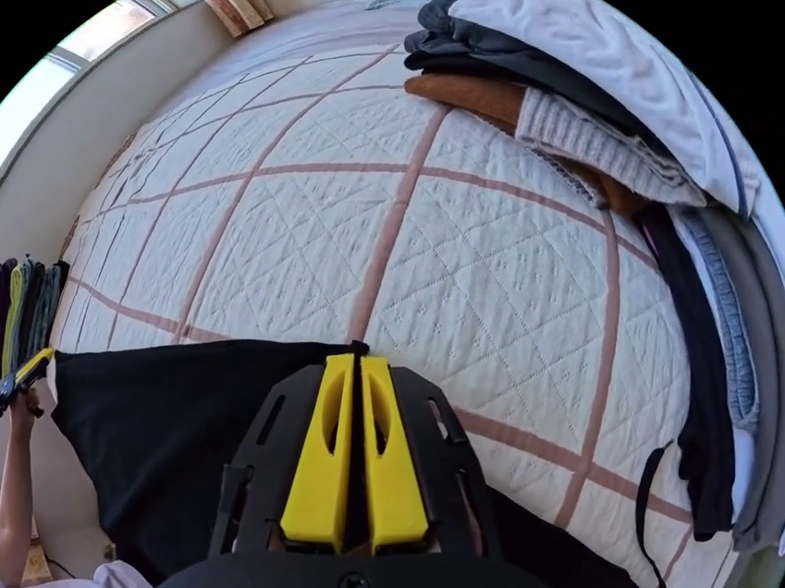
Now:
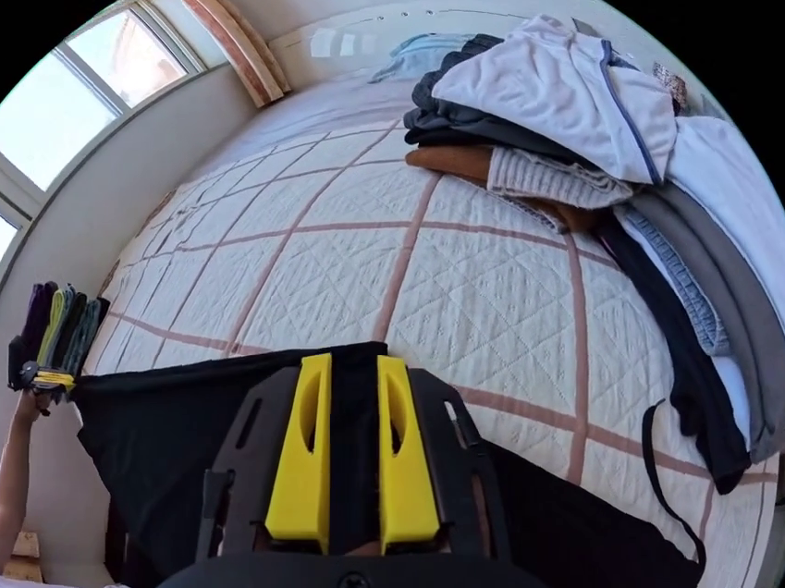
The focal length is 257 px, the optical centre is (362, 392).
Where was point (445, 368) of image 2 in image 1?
[440, 380]
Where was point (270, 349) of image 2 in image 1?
[225, 335]
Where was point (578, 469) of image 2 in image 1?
[568, 511]
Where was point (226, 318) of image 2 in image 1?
[177, 291]
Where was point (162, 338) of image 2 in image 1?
[115, 313]
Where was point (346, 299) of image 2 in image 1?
[316, 271]
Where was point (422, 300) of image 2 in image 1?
[417, 281]
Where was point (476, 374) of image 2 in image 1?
[477, 394]
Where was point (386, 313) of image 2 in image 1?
[367, 296]
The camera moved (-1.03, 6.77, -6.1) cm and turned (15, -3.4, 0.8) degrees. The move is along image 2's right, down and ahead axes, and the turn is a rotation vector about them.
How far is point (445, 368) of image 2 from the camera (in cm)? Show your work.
Same point in image 1: (440, 380)
Lens distortion: small
Without the rotation = (440, 380) rotated by (-15, 3.4, -0.8) degrees = (459, 447)
Disparity in y = 447 - 368 = 79 px
Pixels from centre = 447 - 392 = 55 px
Depth = (focal length * move down - pixels from centre * move ahead) / disparity = (257 * 6.77 - 55 * (-6.1)) / 79 = (1739.89 - (-335.5)) / 79 = 2075.39 / 79 = 26.3 cm
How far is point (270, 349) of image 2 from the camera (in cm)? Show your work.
Same point in image 1: (225, 335)
Lens distortion: too large to triangulate
Depth by eye ~ 32.7 cm
